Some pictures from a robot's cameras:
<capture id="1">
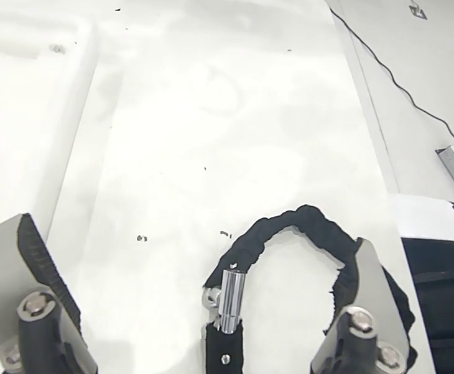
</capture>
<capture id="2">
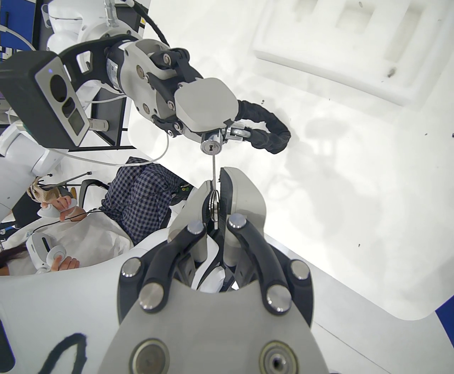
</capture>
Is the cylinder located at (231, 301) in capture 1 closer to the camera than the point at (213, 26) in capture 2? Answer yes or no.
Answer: yes
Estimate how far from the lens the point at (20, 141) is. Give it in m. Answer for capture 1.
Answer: approx. 0.244 m
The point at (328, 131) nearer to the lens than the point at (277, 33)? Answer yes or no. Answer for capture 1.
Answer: yes
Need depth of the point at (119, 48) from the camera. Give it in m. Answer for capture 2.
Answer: approx. 0.159 m
